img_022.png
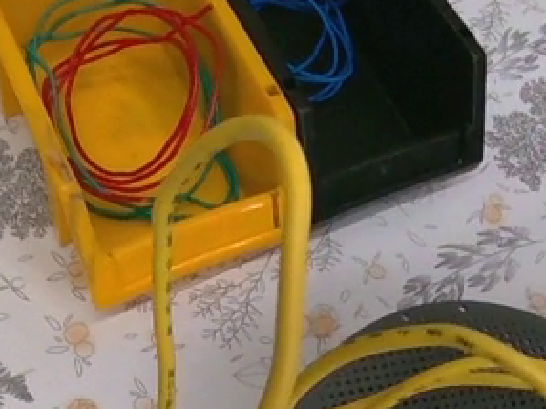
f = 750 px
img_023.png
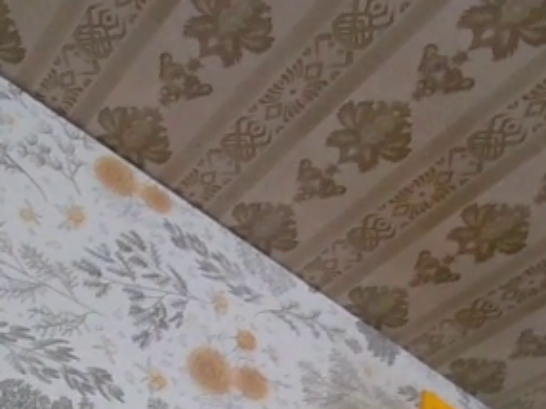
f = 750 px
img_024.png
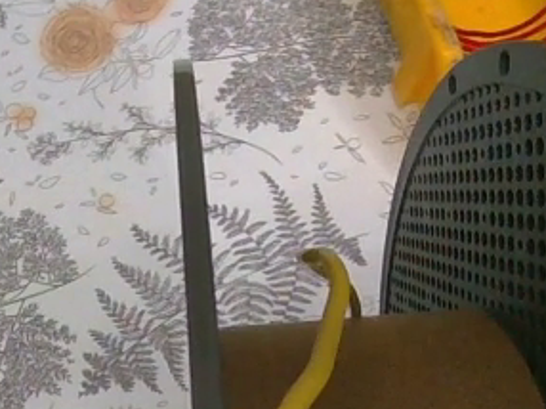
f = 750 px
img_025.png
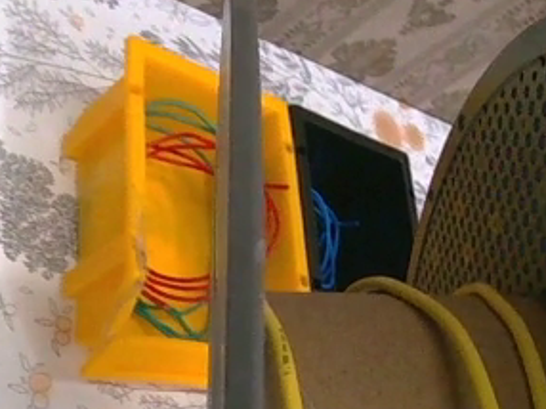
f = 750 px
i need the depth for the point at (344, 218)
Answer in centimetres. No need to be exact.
58
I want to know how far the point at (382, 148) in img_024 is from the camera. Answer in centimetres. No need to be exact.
40
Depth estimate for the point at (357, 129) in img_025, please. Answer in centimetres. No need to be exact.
68
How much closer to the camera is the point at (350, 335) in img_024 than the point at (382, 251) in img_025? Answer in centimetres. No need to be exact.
40
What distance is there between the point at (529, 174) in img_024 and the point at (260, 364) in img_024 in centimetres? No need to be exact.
6
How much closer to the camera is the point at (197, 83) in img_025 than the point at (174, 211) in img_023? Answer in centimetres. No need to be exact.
20
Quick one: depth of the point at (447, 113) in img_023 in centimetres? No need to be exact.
59
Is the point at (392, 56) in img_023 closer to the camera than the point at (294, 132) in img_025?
No.
